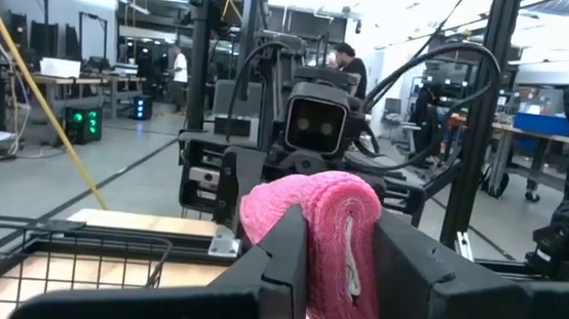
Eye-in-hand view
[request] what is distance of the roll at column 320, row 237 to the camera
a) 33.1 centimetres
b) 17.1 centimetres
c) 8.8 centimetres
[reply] c
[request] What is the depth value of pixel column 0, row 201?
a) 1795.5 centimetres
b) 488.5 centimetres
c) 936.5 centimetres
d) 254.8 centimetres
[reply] d
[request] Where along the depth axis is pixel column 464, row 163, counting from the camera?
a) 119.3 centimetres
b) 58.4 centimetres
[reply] b
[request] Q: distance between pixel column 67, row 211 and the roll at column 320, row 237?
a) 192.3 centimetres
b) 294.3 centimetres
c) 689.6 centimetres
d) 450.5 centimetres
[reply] b
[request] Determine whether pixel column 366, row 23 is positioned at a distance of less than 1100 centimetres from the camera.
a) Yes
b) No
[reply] a
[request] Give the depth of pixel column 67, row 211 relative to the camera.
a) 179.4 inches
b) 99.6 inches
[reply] b
